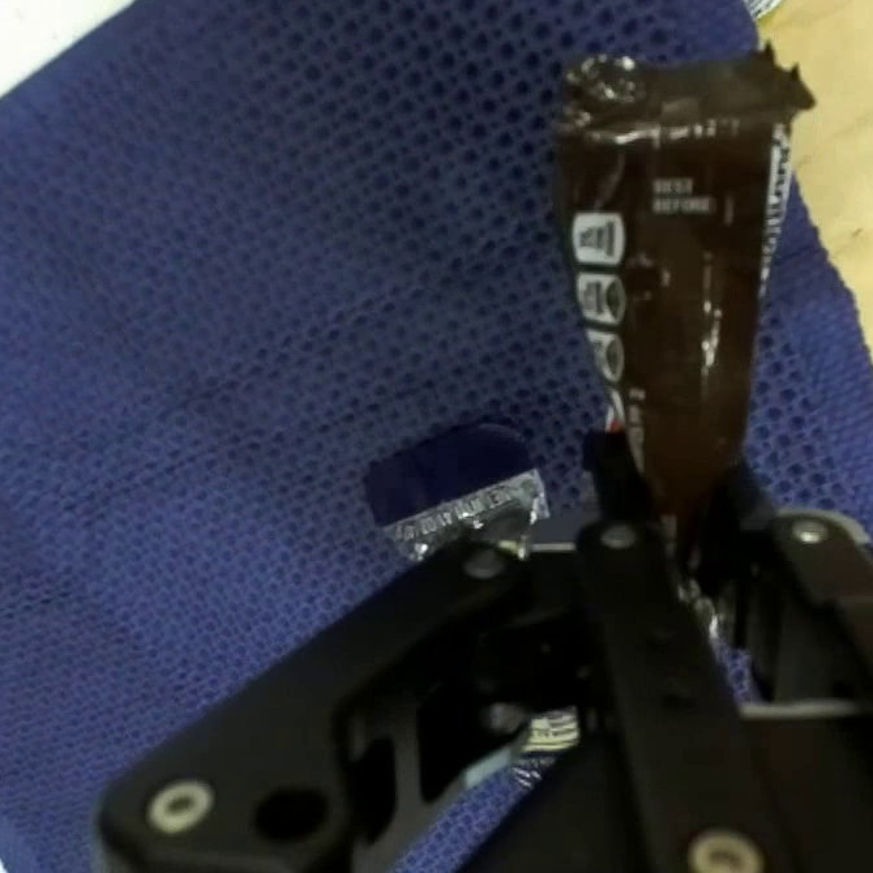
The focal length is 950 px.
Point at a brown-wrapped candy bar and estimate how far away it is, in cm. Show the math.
Location: (672, 132)
Edge pixels: (567, 252), (761, 292)
Apparent size = sqrt((761 - 567)^2 + (292 - 252)^2) = 198 px
True size: about 2.7 cm
Distance from the camera = focal length * true size / apparent size = 950 * 2.7 / 198 = 13.0 cm
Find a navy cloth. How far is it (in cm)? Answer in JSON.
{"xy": [24, 426], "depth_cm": 26.1}
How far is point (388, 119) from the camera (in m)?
0.205
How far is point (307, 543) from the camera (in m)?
0.263
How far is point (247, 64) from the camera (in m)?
0.204
